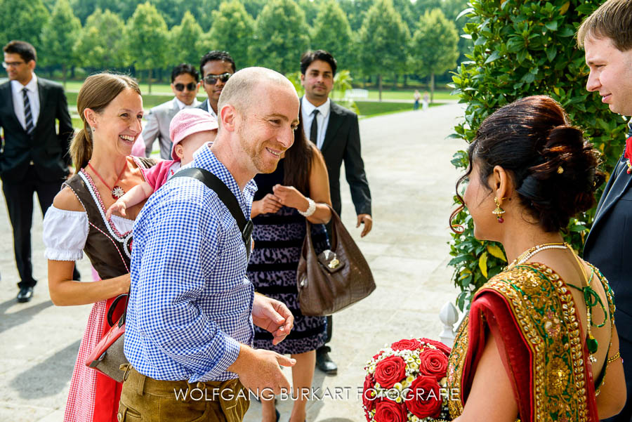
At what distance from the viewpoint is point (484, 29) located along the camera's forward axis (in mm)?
3510

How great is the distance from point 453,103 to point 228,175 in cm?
4774

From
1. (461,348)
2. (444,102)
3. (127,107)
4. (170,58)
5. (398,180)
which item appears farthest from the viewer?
(170,58)

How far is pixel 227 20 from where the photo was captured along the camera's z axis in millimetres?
56188

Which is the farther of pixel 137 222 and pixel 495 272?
pixel 495 272

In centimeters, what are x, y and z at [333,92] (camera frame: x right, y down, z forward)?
(73, -501, 2525)

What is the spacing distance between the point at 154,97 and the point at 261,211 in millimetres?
44460

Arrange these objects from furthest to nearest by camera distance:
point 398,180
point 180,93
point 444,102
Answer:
1. point 444,102
2. point 398,180
3. point 180,93

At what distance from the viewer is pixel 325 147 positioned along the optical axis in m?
5.14

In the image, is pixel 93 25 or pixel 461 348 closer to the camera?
pixel 461 348

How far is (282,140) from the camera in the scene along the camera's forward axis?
2.21 metres

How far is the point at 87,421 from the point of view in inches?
106

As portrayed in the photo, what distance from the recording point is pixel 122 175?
3.02m

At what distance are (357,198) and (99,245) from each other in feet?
9.25

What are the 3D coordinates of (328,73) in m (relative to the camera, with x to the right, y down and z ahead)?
(0.11, -1.20, 5.21)

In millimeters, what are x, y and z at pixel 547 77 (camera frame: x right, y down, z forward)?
(1351, -779, 3492)

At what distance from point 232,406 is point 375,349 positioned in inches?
124

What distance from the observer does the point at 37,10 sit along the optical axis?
68000mm

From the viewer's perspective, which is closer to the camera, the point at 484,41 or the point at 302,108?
the point at 484,41

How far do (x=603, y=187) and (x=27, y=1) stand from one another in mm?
75373

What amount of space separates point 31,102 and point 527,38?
5.55 m

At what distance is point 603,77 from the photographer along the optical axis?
2.28m

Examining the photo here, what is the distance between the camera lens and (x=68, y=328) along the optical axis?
5.68m
